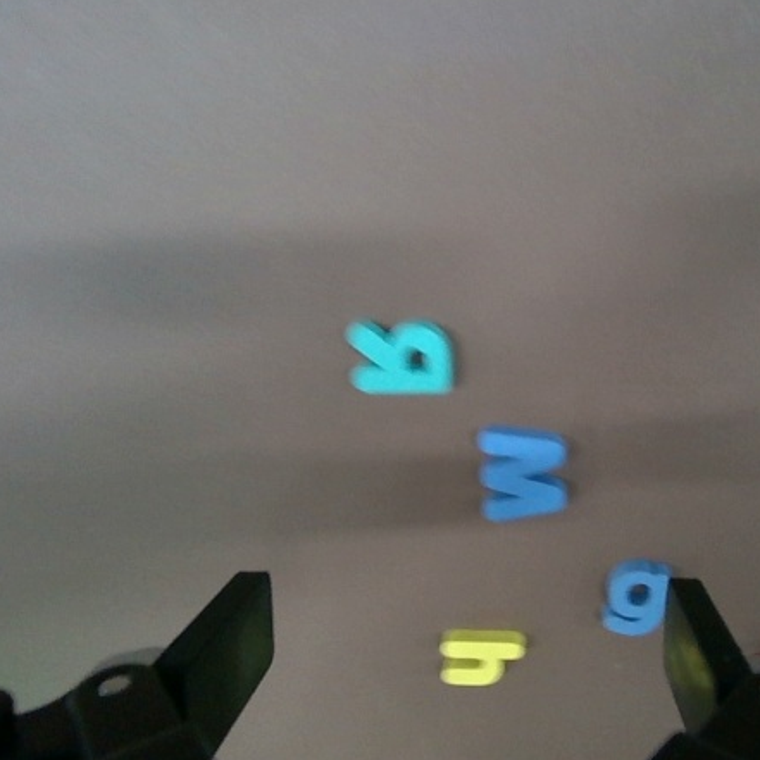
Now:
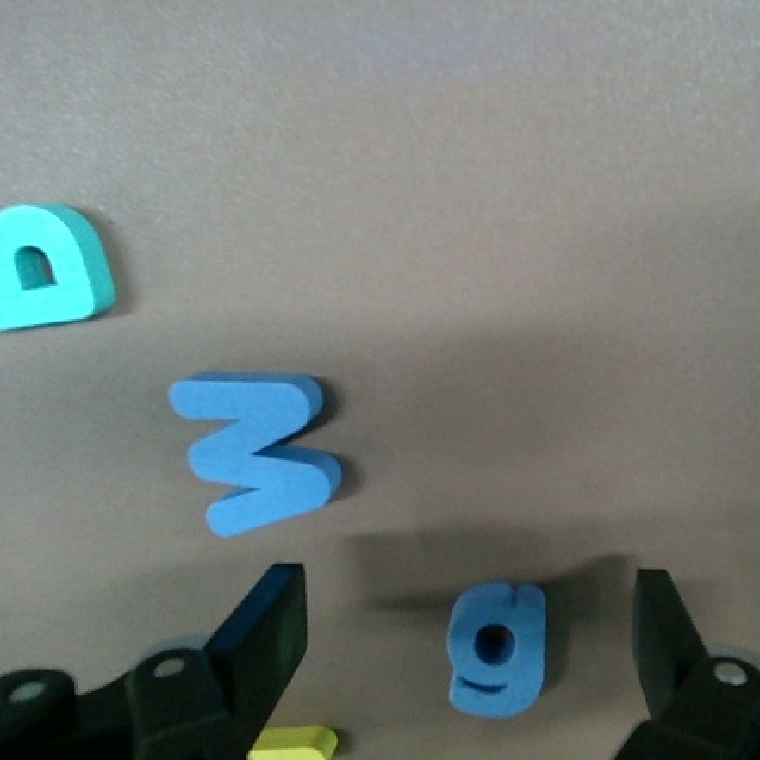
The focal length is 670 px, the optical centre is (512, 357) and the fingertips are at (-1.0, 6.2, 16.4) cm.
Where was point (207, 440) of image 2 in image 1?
[499, 468]
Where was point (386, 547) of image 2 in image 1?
[584, 533]
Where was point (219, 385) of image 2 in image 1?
[511, 437]
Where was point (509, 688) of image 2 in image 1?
[642, 619]
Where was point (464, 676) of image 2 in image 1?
[615, 610]
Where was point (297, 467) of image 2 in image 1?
[546, 487]
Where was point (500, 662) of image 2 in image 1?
[639, 604]
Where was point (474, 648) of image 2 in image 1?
[624, 596]
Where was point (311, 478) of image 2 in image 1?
[553, 493]
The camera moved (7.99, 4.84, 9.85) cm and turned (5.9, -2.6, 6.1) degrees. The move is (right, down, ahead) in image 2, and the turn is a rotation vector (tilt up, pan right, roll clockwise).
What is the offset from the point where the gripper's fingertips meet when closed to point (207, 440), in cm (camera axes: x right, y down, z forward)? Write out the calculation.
Match in image 1: (499, 468)
Lens distortion: small
With the camera's turn undone = (499, 468) rotated by (-5.9, 2.6, -6.1) degrees = (545, 539)
Parallax in x = 545 - 207 = 338 px
Pixels from centre = 545 - 512 = 33 px
Depth = (focal length · move right - pixels from centre · move ahead) / parallax = (670 · 7.99 - 33 · 9.85) / 338 = (5353.3 - 325.05) / 338 = 5028.25 / 338 = 14.9 cm
Right of the camera = (x - centre x) · depth / focal length = (207 - 512) · 14.9 / 670 = -6.8 cm
Down from the camera = (y - centre y) · depth / focal length = (440 - 357) · 14.9 / 670 = 1.8 cm
Offset = (right, down, depth) - fingertips = (-6.8, 1.8, 14.9) - (-1.0, 6.2, 16.4) = (-5.8, -4.4, -1.5) cm
Would closing now pinch that exact spot? no
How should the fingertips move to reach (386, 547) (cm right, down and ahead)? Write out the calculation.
Match in image 1: (584, 533)
Lens distortion: small
With the camera's turn undone = (584, 533) rotated by (-5.9, 2.6, -6.1) degrees = (641, 600)
Parallax in x = 641 - 386 = 255 px
Pixels from centre = 641 - 512 = 129 px
Depth = (focal length · move right - pixels from centre · move ahead) / parallax = (670 · 7.99 - 129 · 9.85) / 255 = (5353.3 - 1270.65) / 255 = 4082.65 / 255 = 16.0 cm
Right of the camera = (x - centre x) · depth / focal length = (386 - 512) · 16.0 / 670 = -3.0 cm
Down from the camera = (y - centre y) · depth / focal length = (547 - 357) · 16.0 / 670 = 4.5 cm
Offset = (right, down, depth) - fingertips = (-3.0, 4.5, 16.0) - (-1.0, 6.2, 16.4) = (-2.0, -1.7, -0.4) cm
Would closing now pinch that exact spot? maybe
